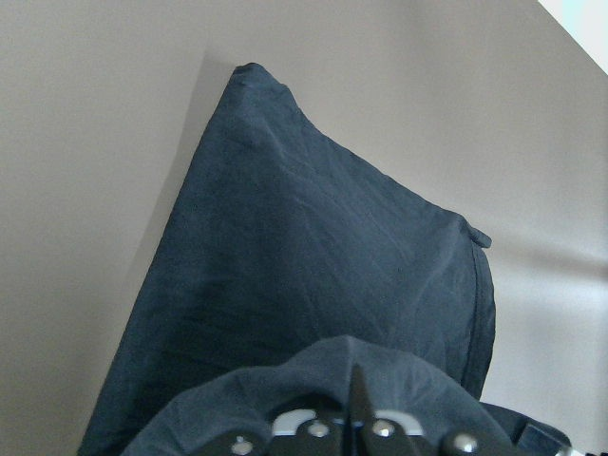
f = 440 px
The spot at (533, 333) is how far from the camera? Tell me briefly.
From the lens, the spot at (533, 333) is about 58.1 centimetres away.
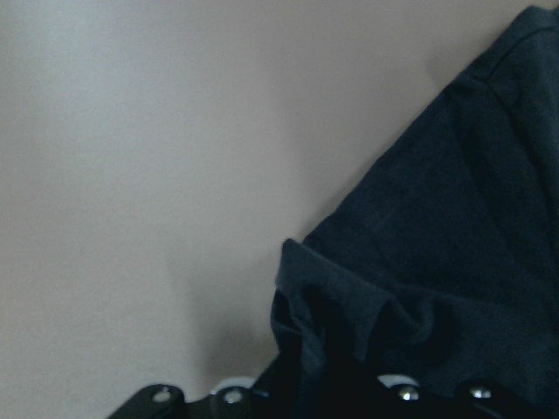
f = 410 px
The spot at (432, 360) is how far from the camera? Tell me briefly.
From the lens, the spot at (432, 360) is about 16.0 centimetres away.
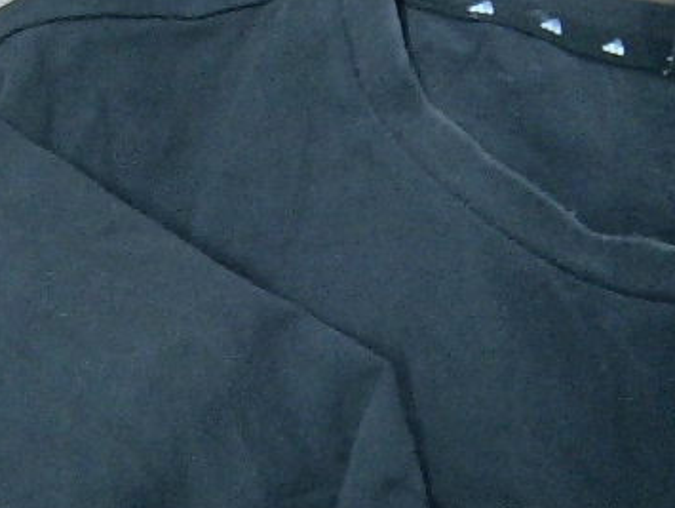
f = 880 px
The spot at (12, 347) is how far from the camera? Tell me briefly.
From the lens, the spot at (12, 347) is about 22.2 centimetres away.
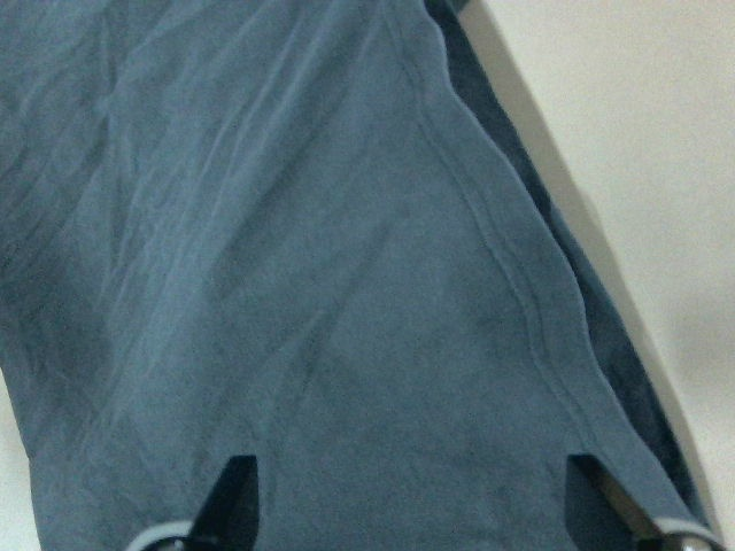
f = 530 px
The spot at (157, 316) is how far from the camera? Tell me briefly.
From the lens, the spot at (157, 316) is about 29.4 centimetres away.
